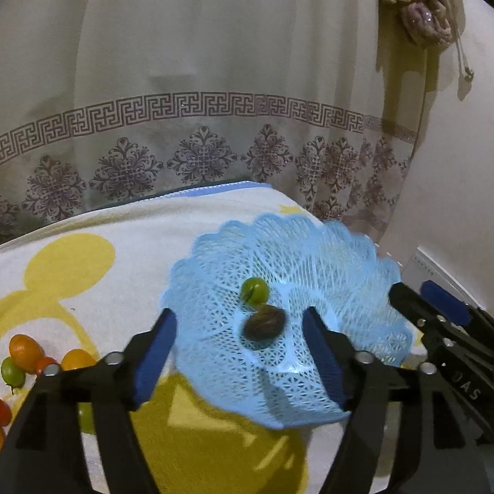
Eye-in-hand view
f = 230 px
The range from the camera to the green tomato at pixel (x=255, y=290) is 221mm.
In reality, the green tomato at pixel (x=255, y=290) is 29mm wide.
